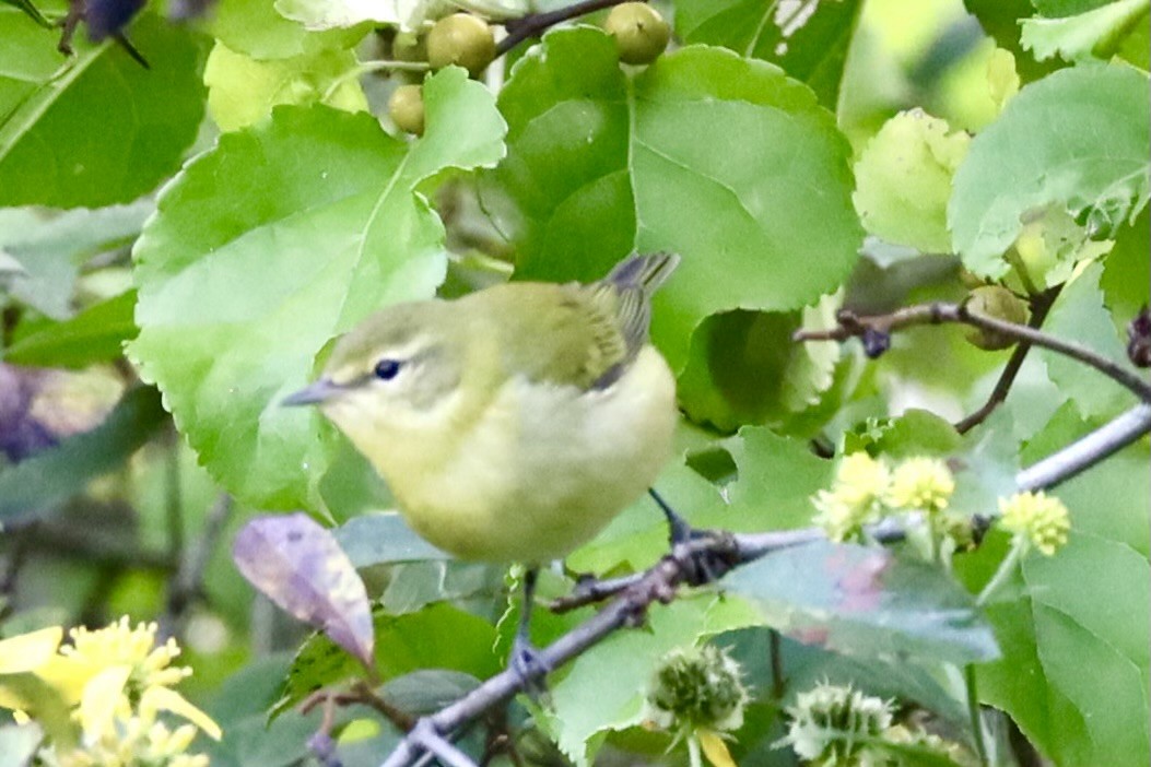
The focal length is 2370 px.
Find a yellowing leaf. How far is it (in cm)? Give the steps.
Position in the image: (278, 84)
Edge pixels: (209, 89), (356, 80)
Apparent size = sqrt((356 - 209)^2 + (89 - 80)^2) = 147 px
Physical size: about 3.4 cm
Depth = focal length * physical size / apparent size = 2370 * 3.4 / 147 = 54.8 cm
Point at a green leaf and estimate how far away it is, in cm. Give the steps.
Position in the image: (291, 271)
Edge pixels: (185, 434), (450, 68)
Apparent size = sqrt((450 - 185)^2 + (434 - 68)^2) = 452 px
Physical size: about 9.4 cm
Depth = focal length * physical size / apparent size = 2370 * 9.4 / 452 = 49.3 cm
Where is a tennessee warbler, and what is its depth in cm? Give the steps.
Position in the image: (508, 412)
Edge pixels: (284, 401), (674, 385)
Apparent size = sqrt((674 - 284)^2 + (401 - 385)^2) = 390 px
Physical size: about 8.4 cm
Depth = focal length * physical size / apparent size = 2370 * 8.4 / 390 = 51.0 cm
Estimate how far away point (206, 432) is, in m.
0.480
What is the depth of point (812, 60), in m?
0.574
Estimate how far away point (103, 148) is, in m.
0.579
